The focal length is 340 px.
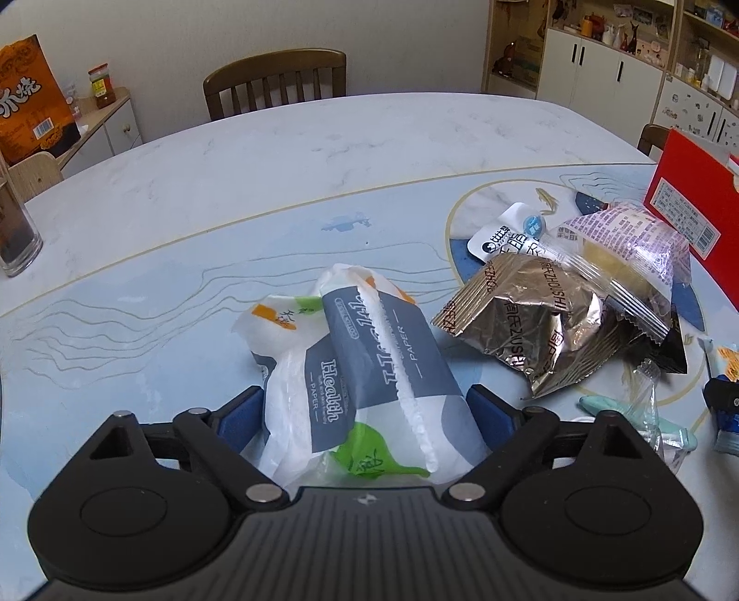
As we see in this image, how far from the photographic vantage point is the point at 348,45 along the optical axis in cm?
89.3

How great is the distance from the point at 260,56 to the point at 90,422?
1.033m

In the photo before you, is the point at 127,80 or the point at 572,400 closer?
the point at 572,400

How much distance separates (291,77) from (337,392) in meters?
1.112

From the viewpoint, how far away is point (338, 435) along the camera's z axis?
10.5 centimetres

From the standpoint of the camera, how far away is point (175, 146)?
15.02 inches

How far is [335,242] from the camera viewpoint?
23.5 cm

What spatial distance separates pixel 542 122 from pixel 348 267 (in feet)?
1.703

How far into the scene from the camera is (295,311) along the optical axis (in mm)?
137

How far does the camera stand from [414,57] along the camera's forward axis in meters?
0.990

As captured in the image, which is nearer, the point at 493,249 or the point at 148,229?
the point at 493,249

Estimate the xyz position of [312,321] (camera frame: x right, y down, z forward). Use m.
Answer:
(-0.021, 0.004, 0.134)

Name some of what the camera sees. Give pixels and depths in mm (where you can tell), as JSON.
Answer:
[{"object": "silver foil bag", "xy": [527, 318], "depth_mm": 144}, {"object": "glass", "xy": [16, 230]}]

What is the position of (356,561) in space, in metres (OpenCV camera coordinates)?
(-0.002, 0.039, 0.044)

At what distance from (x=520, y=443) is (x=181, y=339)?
181 mm

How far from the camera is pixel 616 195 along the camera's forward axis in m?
0.309

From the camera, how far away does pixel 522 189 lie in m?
0.295

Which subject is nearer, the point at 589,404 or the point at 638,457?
the point at 638,457
